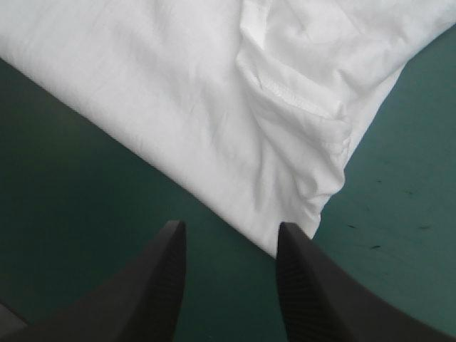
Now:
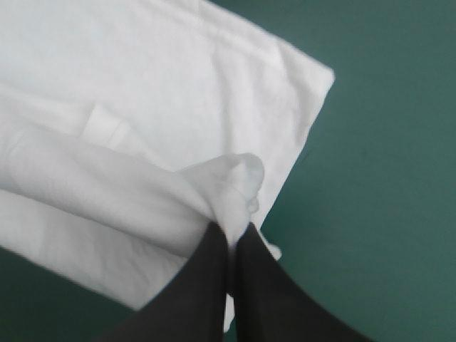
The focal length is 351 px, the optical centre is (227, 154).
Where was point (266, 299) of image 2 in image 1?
on the gripper
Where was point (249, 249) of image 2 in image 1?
on the gripper
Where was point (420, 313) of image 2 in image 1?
out of view
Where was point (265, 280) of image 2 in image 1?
on the gripper
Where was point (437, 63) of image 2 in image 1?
out of view
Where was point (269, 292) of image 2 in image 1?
on the gripper
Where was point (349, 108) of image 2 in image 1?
out of view
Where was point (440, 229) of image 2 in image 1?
out of view
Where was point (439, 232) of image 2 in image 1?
out of view
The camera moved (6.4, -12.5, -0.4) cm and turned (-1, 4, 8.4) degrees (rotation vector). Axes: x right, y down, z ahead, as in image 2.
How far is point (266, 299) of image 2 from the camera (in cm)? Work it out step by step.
In image 1: it moves with the camera, so can't triangulate
Estimated depth: about 7.4 cm
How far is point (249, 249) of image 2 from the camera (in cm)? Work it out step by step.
In image 1: it moves with the camera, so can't triangulate
Estimated depth: about 9.8 cm
